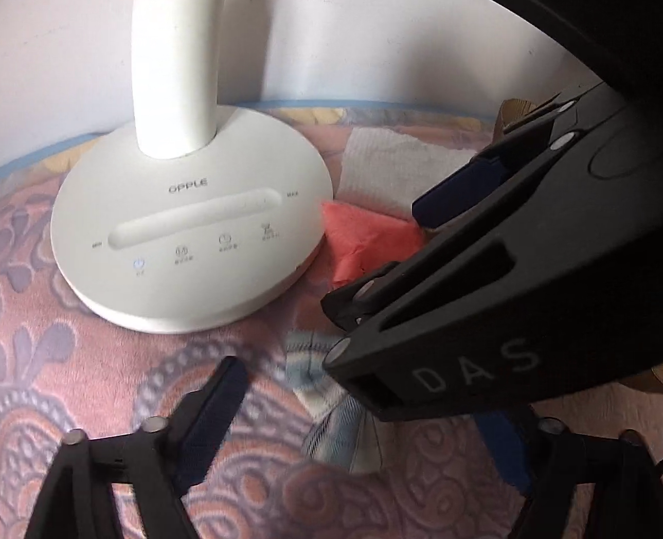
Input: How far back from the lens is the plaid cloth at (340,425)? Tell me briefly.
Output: Close to 0.113 m.
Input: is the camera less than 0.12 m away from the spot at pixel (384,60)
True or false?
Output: false
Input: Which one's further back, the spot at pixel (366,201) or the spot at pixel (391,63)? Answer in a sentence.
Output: The spot at pixel (391,63) sits farther back.
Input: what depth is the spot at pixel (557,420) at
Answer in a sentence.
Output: The spot at pixel (557,420) sits about 0.064 m away.
